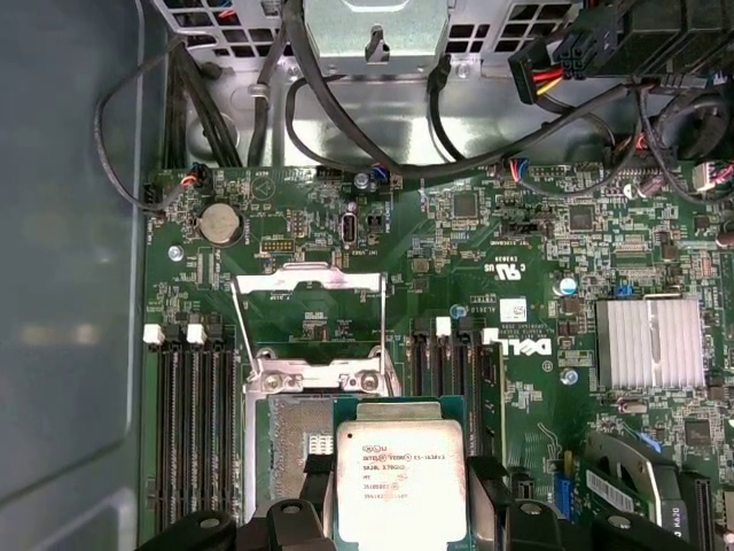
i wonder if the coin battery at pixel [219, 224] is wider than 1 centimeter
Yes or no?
yes
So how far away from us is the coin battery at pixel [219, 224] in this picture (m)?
0.22 meters
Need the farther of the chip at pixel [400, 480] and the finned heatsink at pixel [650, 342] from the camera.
the finned heatsink
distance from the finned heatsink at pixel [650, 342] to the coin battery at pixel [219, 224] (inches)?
8 inches
